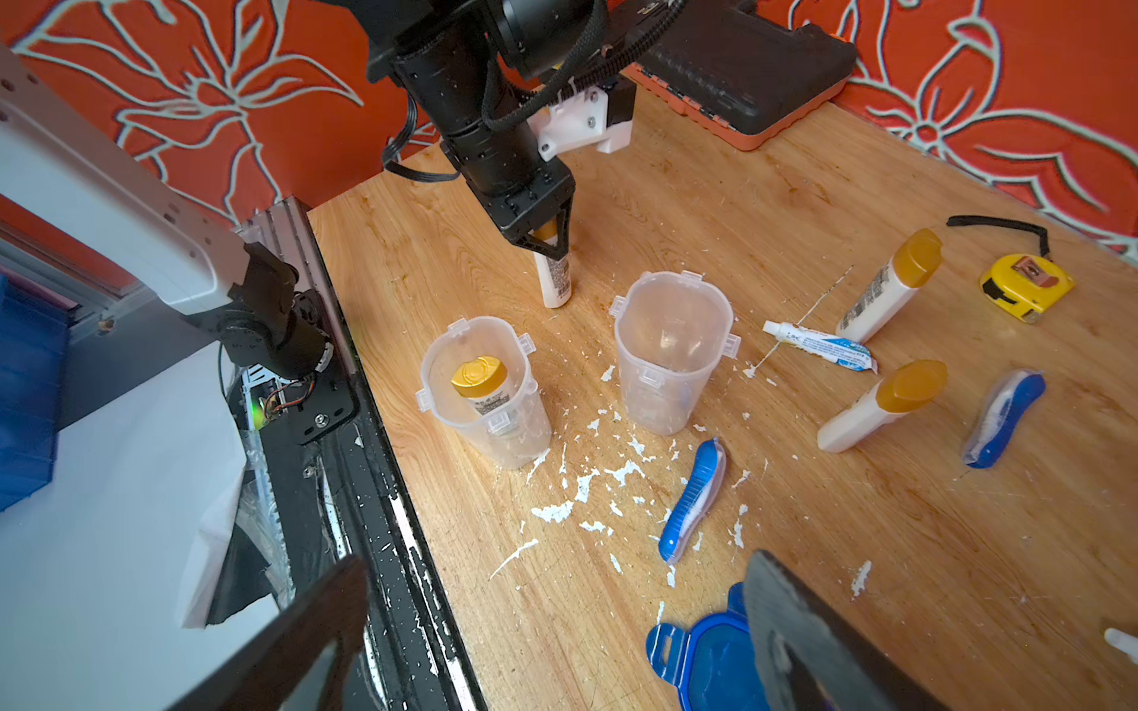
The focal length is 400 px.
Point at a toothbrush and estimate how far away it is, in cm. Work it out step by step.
Pixel: (709, 467)
Edge pixels: (668, 563), (720, 442)
Apparent span = sqrt((720 - 668)^2 + (563 - 442)^2) = 132 px
Actual span ≈ 10.6 cm
Distance from the camera = focal length * actual span / apparent span = 400 * 10.6 / 132 = 32.1 cm
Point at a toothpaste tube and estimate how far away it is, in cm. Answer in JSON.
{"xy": [836, 349], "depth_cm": 37.9}
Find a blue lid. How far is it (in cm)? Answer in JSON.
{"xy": [705, 660], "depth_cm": 29.4}
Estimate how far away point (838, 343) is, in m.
0.378
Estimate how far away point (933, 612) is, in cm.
29.3
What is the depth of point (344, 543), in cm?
37.9
